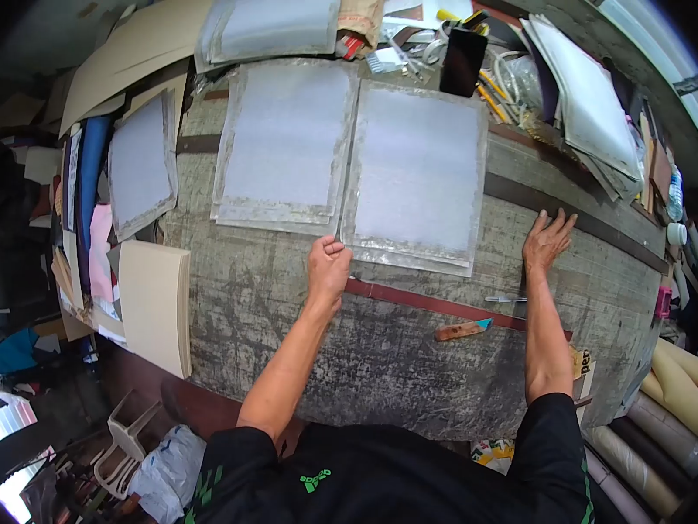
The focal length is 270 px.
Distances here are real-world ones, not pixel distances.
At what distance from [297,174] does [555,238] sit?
52.5cm

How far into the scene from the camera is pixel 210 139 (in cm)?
49.2

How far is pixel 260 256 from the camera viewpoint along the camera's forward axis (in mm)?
511

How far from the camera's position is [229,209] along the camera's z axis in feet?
1.642

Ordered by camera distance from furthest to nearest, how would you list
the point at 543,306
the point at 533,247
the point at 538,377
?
1. the point at 533,247
2. the point at 543,306
3. the point at 538,377

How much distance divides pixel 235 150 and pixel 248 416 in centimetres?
49.2

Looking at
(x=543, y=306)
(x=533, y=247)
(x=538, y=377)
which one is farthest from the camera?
(x=533, y=247)

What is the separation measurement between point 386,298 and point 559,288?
1.360 ft

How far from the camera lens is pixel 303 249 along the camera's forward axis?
0.501 m

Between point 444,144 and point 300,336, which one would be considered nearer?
point 300,336

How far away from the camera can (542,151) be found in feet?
1.459

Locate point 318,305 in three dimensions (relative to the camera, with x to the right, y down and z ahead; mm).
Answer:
(-43, 61, 372)

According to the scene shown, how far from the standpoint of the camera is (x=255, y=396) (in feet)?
1.098

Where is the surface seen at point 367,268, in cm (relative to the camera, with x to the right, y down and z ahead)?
(3.4, 1.2, 49.9)

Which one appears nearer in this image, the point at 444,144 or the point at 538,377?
the point at 538,377

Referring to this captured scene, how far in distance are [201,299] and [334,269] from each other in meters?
0.343

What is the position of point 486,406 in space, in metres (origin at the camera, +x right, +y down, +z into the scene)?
(0.330, 0.338, 0.508)

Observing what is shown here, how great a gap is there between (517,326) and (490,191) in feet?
0.961

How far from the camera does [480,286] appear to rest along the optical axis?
19.18 inches

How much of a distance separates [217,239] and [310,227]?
203 millimetres

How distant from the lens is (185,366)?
20.71 inches

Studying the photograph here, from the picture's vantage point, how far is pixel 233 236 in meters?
0.511
